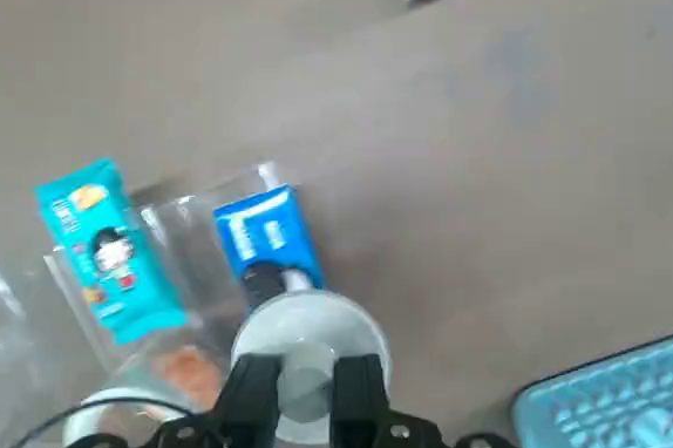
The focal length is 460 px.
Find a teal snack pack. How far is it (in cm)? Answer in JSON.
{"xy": [88, 212], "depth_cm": 29.6}
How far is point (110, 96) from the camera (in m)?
0.405
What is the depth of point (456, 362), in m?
0.445
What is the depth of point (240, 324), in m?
0.435
